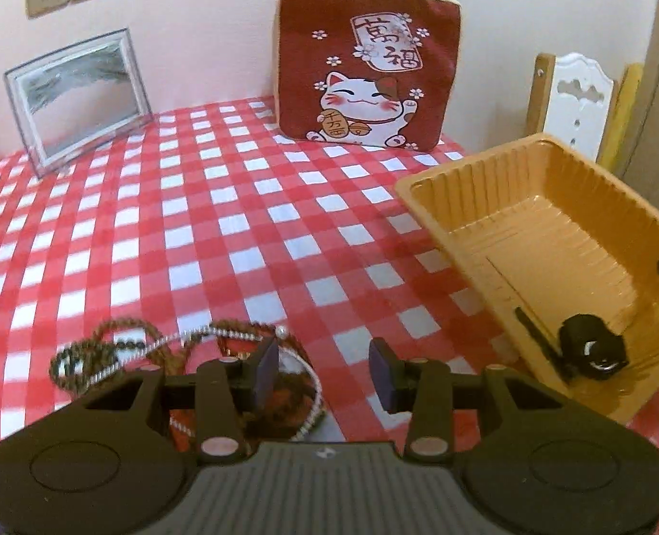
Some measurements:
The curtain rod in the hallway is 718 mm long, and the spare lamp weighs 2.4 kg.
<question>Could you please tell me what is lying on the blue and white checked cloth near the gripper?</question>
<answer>The cloth is red and white; beaded strands lie there.</answer>
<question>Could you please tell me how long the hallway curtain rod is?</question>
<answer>The hallway curtain rod is 718 mm long.</answer>
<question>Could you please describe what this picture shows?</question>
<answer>A black gripper is in front of a table with a checked cloth, on which there are beaded strands, a silver frame, a red item with a cartoon cat on it, and a yellowish-tan tray holding a black object.</answer>
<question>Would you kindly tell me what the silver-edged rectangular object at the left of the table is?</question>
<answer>It appears to be a silver picture frame.</answer>
<question>Which is farther from the spot the photo was taken from, the red lucky-cat cushion at pixel 364,64 or the black watch at pixel 591,349? Tell me briefly.</question>
<answer>Looks like the red lucky-cat cushion.</answer>
